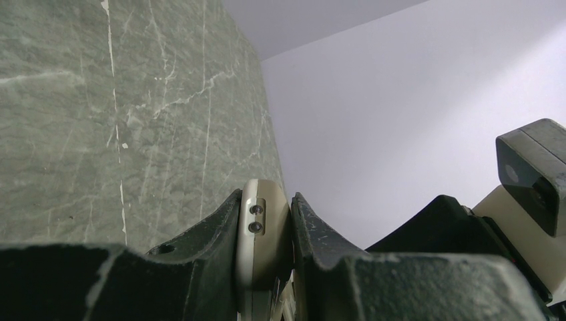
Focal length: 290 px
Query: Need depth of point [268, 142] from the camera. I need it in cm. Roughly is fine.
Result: 80 cm.
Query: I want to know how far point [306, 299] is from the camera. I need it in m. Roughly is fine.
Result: 0.07 m.
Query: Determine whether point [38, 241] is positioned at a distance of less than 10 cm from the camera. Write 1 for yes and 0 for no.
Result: 0
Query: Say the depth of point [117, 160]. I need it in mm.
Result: 278 mm.
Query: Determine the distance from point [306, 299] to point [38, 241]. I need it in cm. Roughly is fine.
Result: 22 cm.
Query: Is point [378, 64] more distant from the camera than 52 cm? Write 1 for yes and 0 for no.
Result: 1
